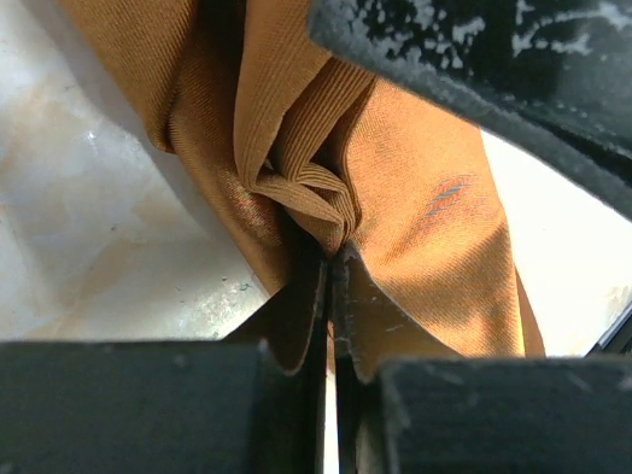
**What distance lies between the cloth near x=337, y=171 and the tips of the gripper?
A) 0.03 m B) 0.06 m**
A

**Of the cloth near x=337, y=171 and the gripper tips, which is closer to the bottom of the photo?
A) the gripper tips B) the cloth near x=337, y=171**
A

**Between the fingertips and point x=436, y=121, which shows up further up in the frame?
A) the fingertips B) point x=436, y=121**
B

